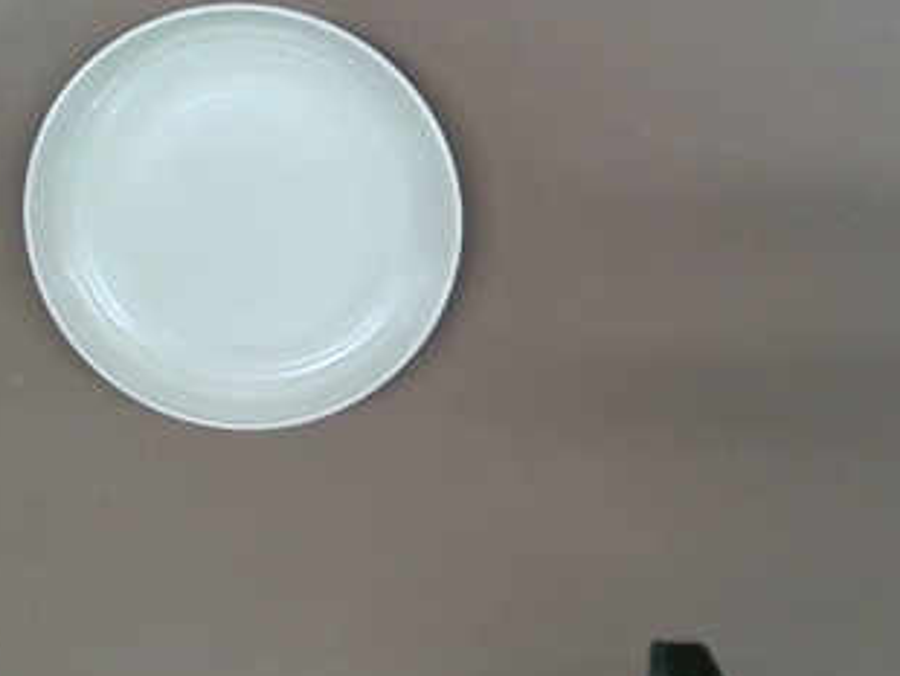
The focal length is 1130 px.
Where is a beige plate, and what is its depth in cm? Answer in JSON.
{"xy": [248, 216], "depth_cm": 53.1}
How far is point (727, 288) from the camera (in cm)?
54.7
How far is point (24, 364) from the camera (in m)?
0.555
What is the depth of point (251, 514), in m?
0.575
